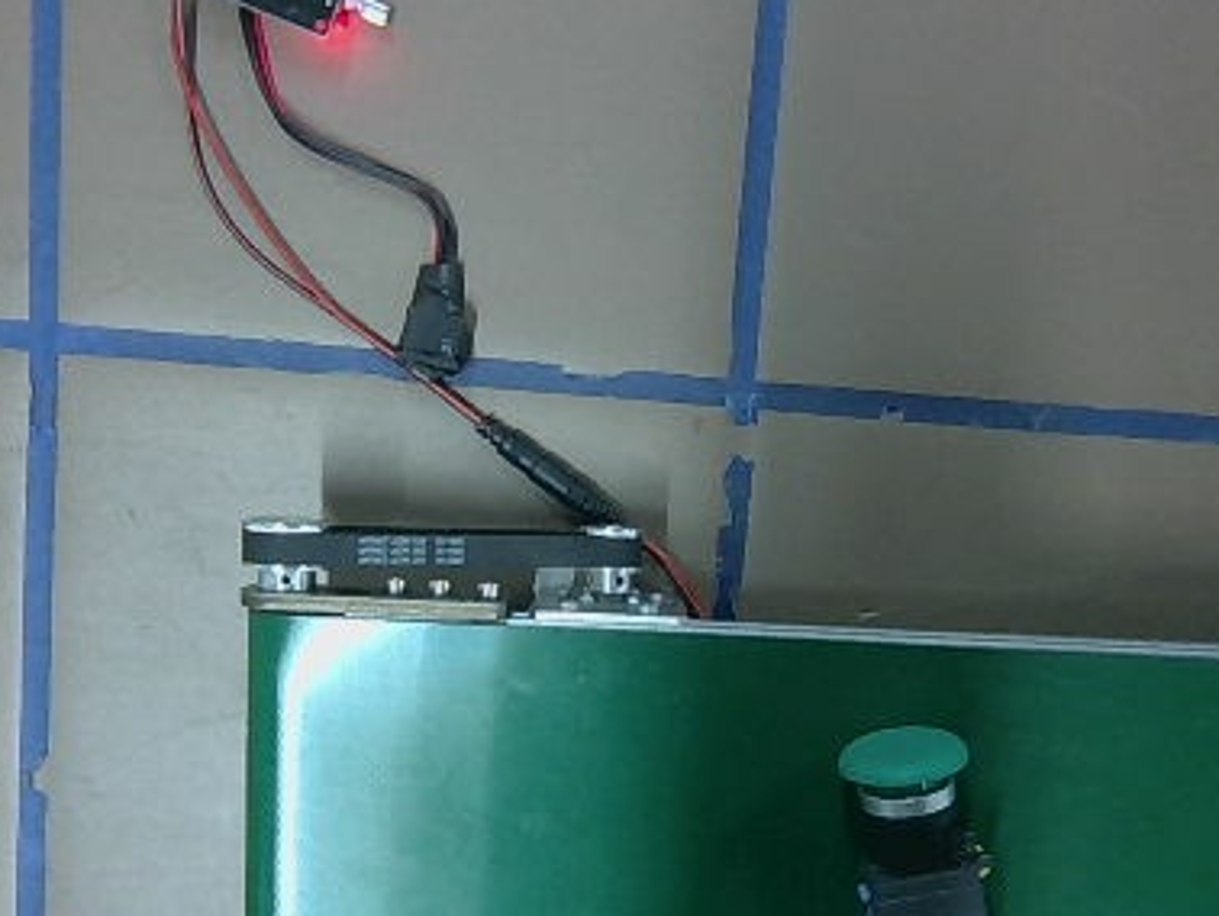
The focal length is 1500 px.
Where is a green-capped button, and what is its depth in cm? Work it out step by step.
Position in the image: (911, 759)
Endpoints: (840, 757), (965, 757)
Size in the image = 965 - 840 = 125 px
Actual size ≈ 3.8 cm
Depth = focal length × actual size / size in the image = 1500 × 3.8 / 125 = 45.6 cm
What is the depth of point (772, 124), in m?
0.50
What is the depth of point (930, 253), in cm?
51.2
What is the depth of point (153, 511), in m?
0.52
